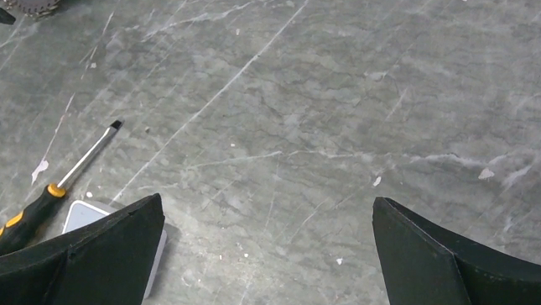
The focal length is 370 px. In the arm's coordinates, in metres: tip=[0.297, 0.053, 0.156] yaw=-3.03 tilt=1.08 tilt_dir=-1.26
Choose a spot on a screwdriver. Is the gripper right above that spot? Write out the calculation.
Screwdriver: at (17, 233)
Where the gripper would land: (340, 214)
Offset right in the picture ≈ -0.332 m
Offset up in the picture ≈ -0.017 m
Picture right, in the arm's axes = (cos(yaw), sin(yaw)) = (cos(-3.03), sin(-3.03)) = (-0.994, -0.111)
Picture up, in the arm's axes = (-sin(yaw), cos(yaw)) = (0.111, -0.994)
Move = offset right * picture right + offset up * picture up = -0.332 * (-0.994, -0.111) + (-0.017) * (0.111, -0.994) = (0.328, 0.054) m
Goal = tip + move = (0.297, 0.053) + (0.328, 0.054) = (0.625, 0.107) m
Length of the move = sqrt(0.328^2 + 0.054^2) = 0.332 m
Lined up (within 0.02 m)? 0.332 >= 0.02, so no
